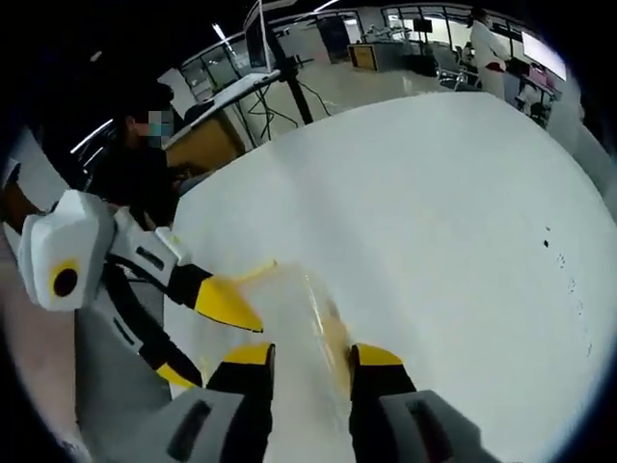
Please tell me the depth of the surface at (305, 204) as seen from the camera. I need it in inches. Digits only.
11.3

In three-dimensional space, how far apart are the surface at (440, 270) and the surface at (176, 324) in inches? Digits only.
14.1

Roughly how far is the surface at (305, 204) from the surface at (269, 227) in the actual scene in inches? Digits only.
2.4

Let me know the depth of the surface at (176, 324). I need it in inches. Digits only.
9.6

